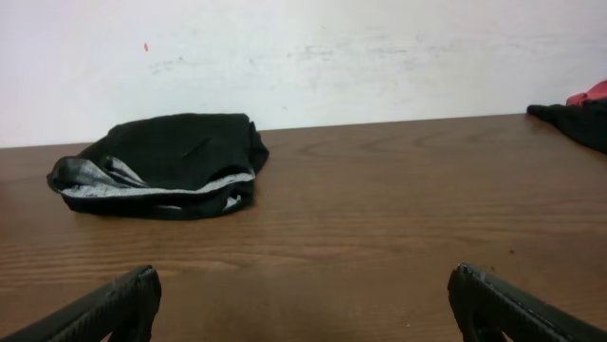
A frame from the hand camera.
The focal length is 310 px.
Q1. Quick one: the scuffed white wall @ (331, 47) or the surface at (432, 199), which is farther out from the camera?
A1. scuffed white wall @ (331, 47)

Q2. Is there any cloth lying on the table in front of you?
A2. Yes, there is cloth lying on the table.

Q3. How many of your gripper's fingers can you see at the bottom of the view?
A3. Two fingers

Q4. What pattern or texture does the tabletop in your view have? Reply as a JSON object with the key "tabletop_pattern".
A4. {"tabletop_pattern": "wood grain"}

